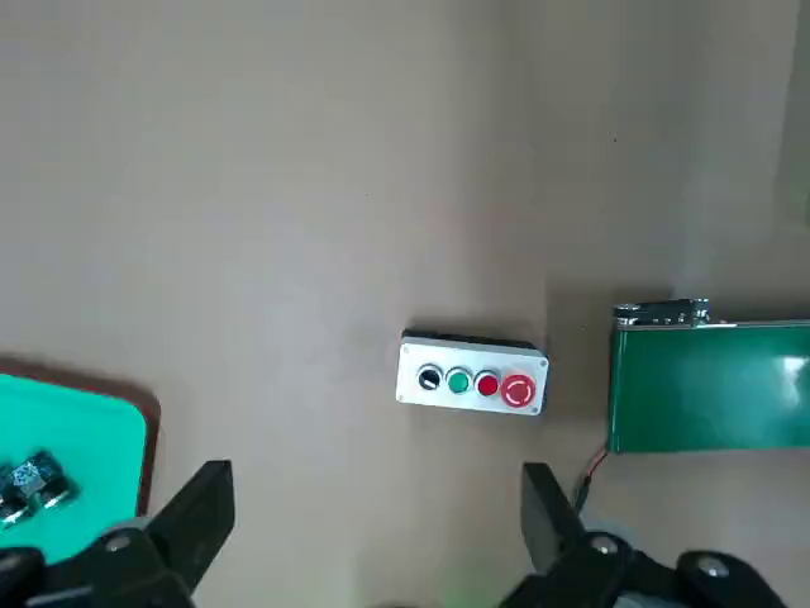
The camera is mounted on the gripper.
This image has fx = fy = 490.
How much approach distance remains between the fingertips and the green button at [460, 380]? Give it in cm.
39.3
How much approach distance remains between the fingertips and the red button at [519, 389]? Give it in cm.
38.7
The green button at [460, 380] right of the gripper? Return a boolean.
true
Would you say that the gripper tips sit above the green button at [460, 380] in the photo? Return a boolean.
false
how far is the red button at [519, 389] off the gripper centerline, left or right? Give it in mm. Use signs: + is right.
127
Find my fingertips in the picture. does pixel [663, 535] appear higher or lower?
lower
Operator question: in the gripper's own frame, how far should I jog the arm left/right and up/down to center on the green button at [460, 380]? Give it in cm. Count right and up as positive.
[6.1, -7.8]
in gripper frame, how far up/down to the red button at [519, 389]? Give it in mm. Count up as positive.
-86
